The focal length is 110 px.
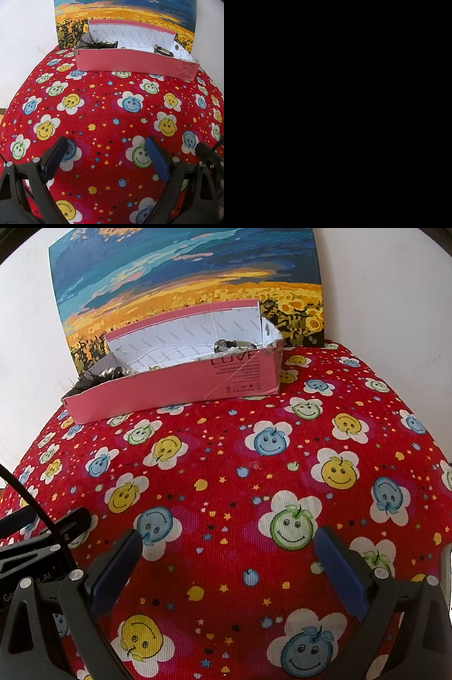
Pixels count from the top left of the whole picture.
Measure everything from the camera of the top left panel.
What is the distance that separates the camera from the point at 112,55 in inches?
6.36

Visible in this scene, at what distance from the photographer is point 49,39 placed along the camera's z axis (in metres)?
0.282

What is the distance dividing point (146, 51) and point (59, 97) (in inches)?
10.87

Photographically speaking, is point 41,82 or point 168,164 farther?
point 41,82

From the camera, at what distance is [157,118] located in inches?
5.29

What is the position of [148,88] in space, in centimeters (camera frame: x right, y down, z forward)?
(6.2, -3.9, 16.7)

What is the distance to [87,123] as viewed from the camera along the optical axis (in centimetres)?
12.7

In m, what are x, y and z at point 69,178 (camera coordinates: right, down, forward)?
(-0.042, 0.069, 0.086)

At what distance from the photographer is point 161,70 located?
0.601ft

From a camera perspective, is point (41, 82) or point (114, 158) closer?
point (114, 158)

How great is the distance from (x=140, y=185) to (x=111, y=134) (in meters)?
0.067

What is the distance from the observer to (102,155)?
0.104m

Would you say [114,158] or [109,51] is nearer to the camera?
[114,158]

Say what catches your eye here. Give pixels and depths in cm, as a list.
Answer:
- pink cardboard box (128, 61): 17.1 cm
- red smiley-flower cloth (103, 120): 13.0 cm

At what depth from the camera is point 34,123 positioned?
4.71 inches

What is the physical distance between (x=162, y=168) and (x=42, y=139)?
13.4 centimetres

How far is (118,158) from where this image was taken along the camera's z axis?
4.05 inches

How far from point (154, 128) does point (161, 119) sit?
20 mm
